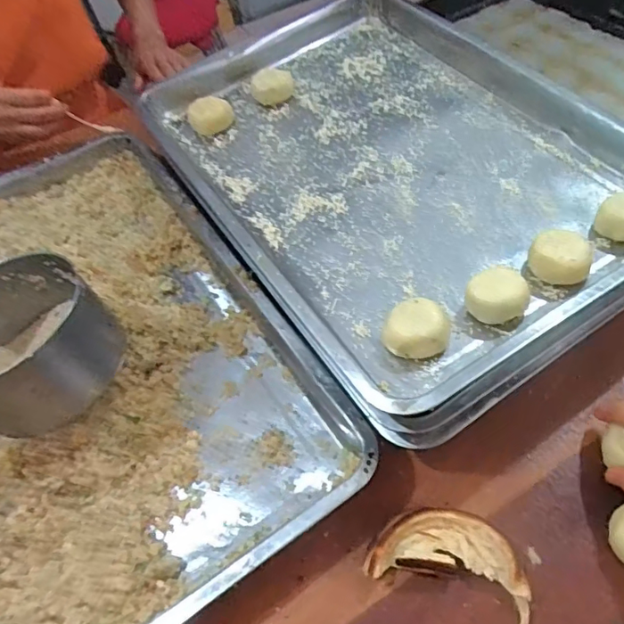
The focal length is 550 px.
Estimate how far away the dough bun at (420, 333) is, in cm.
45.2
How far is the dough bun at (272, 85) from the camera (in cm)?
72.3
